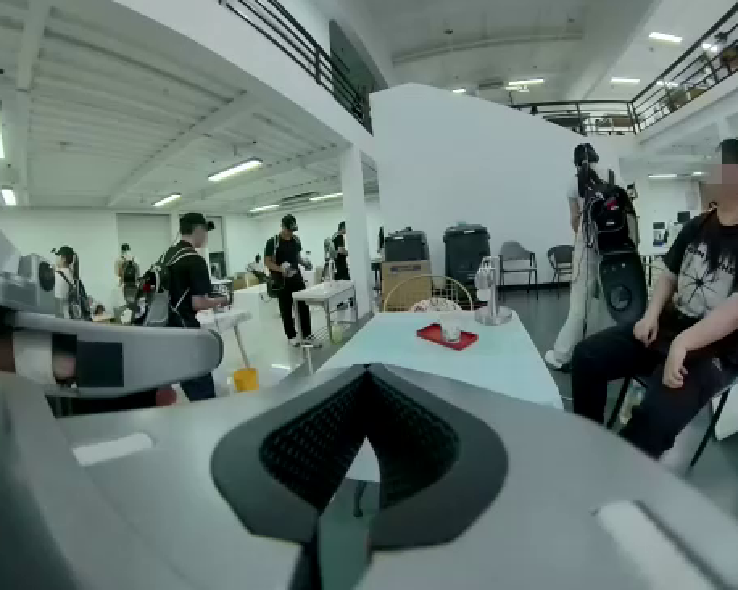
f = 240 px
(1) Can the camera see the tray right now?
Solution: Yes.
